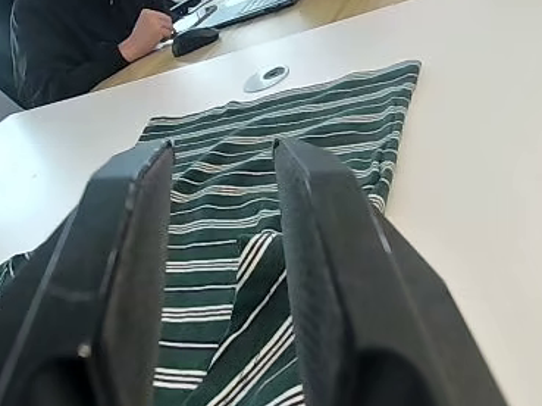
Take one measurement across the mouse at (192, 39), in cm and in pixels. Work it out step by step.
Actual size ≈ 9.3 cm
Opposite edges: (172, 48), (217, 30)
Size in pixels = √((217 - 172)² + (48 - 30)²) = 48 px
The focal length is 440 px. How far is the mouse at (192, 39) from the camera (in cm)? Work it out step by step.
Depth = focal length × actual size / size in pixels = 440 × 9.3 / 48 = 85.3 cm
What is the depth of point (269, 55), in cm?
55.3
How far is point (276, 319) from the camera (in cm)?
21.6
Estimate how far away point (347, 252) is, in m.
0.063
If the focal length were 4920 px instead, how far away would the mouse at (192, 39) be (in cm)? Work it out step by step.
Depth = focal length × actual size / size in pixels = 4920 × 9.3 / 48 = 953.2 cm
